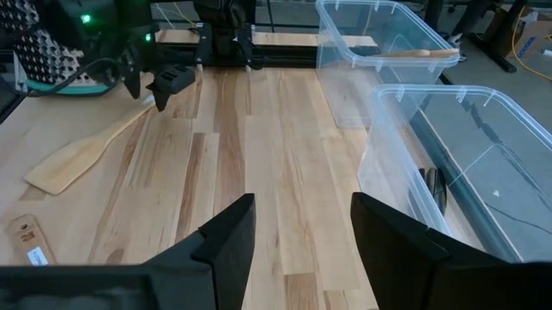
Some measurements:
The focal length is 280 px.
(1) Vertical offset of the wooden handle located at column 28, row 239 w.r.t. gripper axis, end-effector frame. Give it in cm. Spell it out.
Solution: fifteen centimetres down
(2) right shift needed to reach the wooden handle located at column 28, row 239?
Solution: nope
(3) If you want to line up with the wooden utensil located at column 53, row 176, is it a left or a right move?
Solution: left
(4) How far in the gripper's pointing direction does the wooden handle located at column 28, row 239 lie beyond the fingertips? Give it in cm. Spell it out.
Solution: eighteen centimetres
